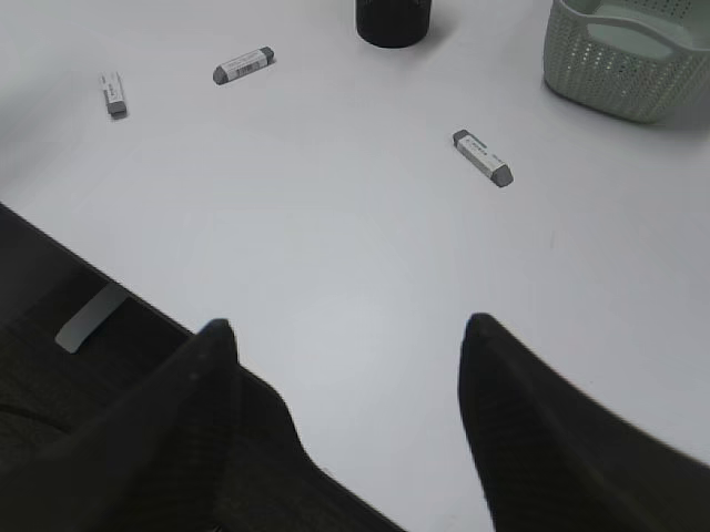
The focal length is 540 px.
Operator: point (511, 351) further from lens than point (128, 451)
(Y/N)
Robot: Y.
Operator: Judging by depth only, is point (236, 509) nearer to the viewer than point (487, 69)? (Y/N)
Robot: N.
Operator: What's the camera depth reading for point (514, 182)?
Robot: The camera is 45.7 centimeters from point (514, 182).
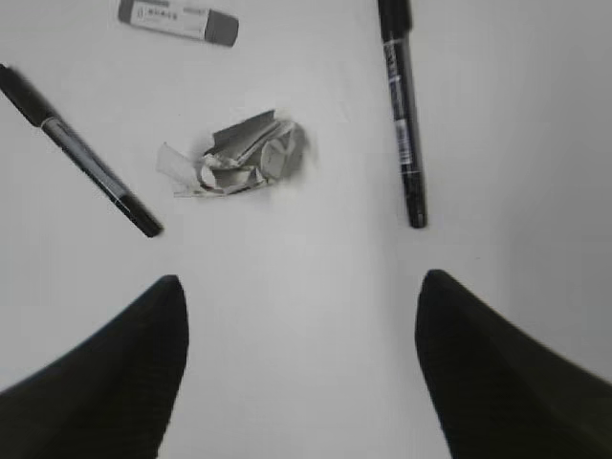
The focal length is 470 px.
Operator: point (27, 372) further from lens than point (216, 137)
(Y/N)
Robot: Y.
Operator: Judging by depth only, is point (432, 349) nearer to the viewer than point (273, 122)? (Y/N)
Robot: Y.
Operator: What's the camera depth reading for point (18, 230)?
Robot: The camera is 28.5 centimeters from point (18, 230).
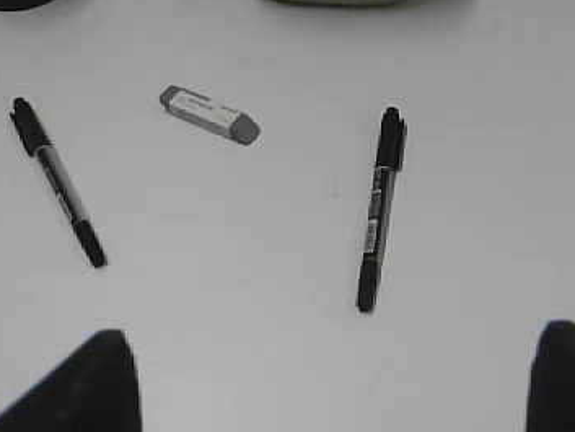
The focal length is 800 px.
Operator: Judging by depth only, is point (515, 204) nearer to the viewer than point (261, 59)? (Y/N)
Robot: Y.
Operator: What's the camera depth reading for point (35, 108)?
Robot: The camera is 50.8 centimeters from point (35, 108).
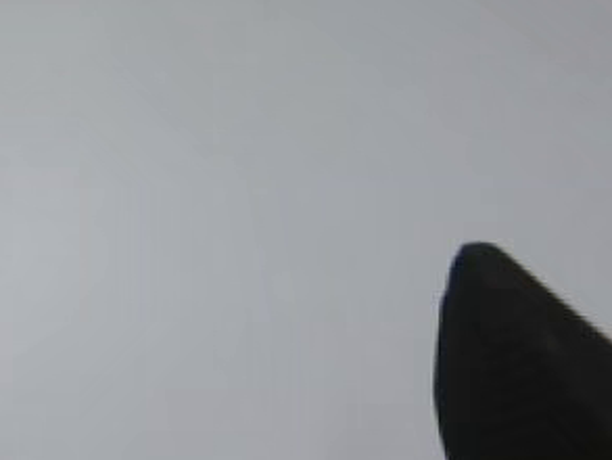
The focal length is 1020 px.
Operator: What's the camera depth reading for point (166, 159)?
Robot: The camera is 37.5 centimeters from point (166, 159).
